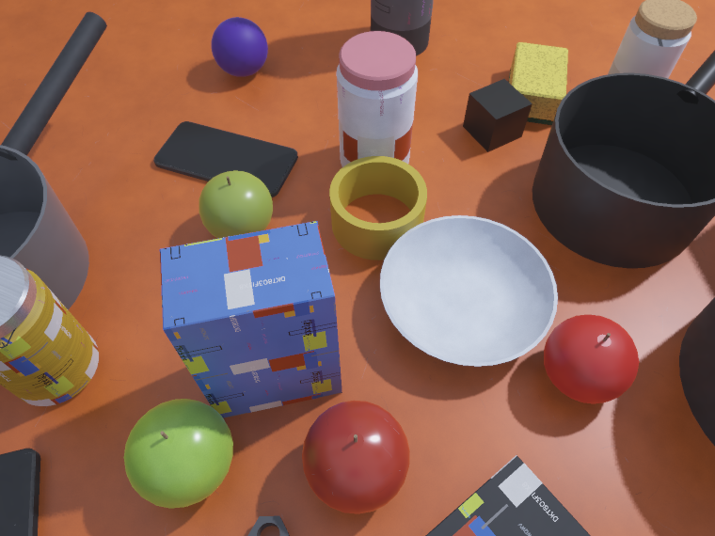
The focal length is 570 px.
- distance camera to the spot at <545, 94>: 62.8 cm
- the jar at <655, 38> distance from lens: 59.9 cm
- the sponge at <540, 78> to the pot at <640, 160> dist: 14.1 cm
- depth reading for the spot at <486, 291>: 53.3 cm
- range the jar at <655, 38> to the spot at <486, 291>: 33.0 cm
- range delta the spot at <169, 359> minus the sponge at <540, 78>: -14.2 cm
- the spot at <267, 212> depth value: 54.2 cm
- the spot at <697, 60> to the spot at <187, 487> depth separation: 33.2 cm
